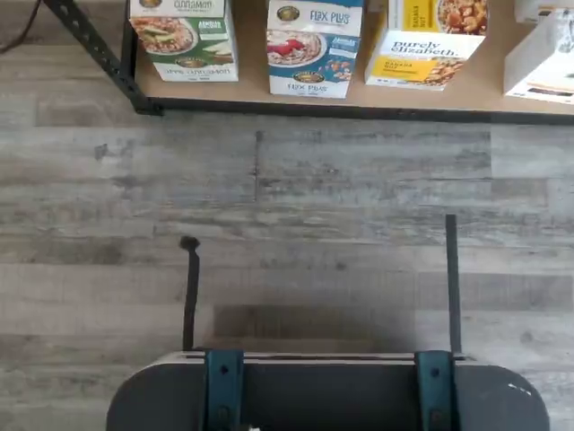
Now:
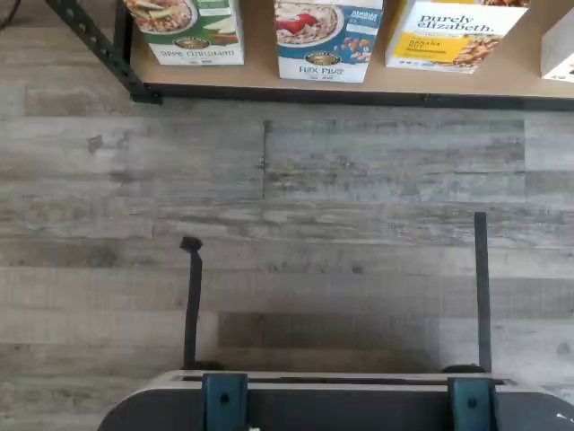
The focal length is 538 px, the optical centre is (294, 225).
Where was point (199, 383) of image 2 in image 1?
[201, 359]
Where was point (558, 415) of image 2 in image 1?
[509, 385]
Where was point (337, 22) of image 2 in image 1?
[321, 47]
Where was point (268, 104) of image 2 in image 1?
[260, 116]
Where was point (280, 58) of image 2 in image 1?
[271, 77]
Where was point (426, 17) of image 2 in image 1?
[398, 43]
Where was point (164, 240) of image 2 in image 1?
[165, 239]
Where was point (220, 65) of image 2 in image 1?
[216, 82]
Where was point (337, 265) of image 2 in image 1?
[323, 262]
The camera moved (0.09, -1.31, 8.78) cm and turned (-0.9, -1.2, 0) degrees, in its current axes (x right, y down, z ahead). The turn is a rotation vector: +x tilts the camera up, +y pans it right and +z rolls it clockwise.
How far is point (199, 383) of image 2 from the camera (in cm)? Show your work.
Match in image 1: (201, 359)
Lens distortion: small
Without the rotation = (201, 359) rotated by (0.9, 1.2, 0) degrees = (213, 350)
Shift in y = 350 - 383 = -33 px
Pixels from centre = 350 - 225 = 125 px
Depth = (focal length · move down - pixels from centre · move ahead) / shift = (538 · (-1.31) - 125 · 8.78) / (-33) = (-704.78 - 1097.5) / (-33) = -1802.28 / (-33) = 54.6 cm
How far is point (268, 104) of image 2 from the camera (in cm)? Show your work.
Match in image 1: (260, 116)
Lens distortion: small
Without the rotation = (260, 116) rotated by (0.9, 1.2, 0) degrees = (271, 107)
Shift in x = 271 - 268 = 3 px, too small to triangulate
Depth ≈ 89.3 cm
